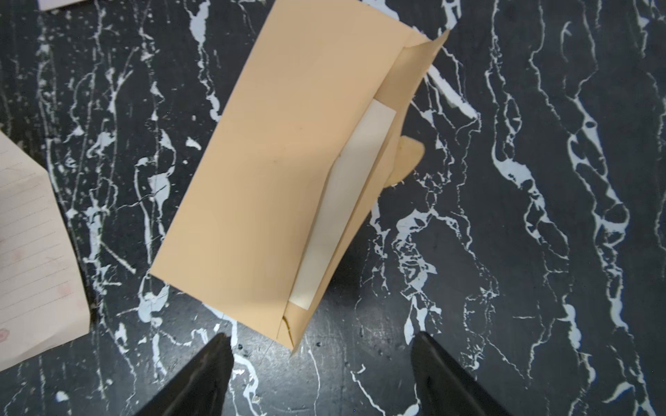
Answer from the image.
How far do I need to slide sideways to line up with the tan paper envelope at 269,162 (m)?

left: 0.038

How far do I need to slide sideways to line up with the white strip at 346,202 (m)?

right: 0.015

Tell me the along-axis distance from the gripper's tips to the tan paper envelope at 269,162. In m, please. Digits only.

0.093

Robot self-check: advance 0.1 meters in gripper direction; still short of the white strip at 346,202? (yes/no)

No

